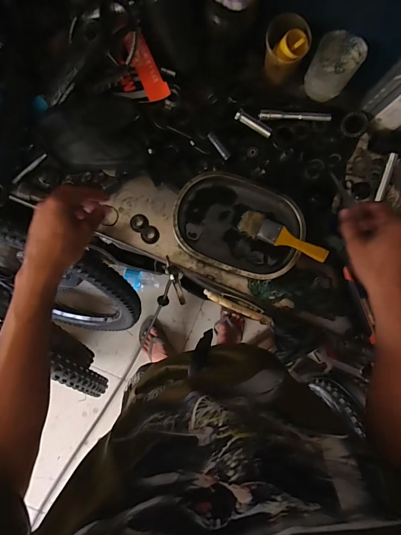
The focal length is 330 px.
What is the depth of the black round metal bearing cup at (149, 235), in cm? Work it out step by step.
Endpoints: (140, 235), (159, 235)
Actual size ≈ 3.4 cm
Size in the image = 159 - 140 = 19 px
Depth = focal length · actual size / size in the image = 330 · 3.4 / 19 = 59.1 cm
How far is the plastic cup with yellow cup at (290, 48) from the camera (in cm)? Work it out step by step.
Endpoints: (285, 13), (281, 84)
Actual size ≈ 11.6 cm
Size in the image = √((285 - 281)² + (84 - 13)²) = 71 px
Depth = focal length · actual size / size in the image = 330 · 11.6 / 71 = 53.9 cm
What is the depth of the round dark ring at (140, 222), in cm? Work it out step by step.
Endpoints: (129, 223), (148, 223)
Actual size ≈ 3.3 cm
Size in the image = 148 - 129 = 19 px
Depth = focal length · actual size / size in the image = 330 · 3.3 / 19 = 57.3 cm
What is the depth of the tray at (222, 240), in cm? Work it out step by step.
Endpoints: (174, 208), (299, 254)
Actual size ≈ 22.6 cm
Size in the image = √((299 - 174)² + (254 - 208)²) = 133 px
Depth = focal length · actual size / size in the image = 330 · 22.6 / 133 = 56.1 cm
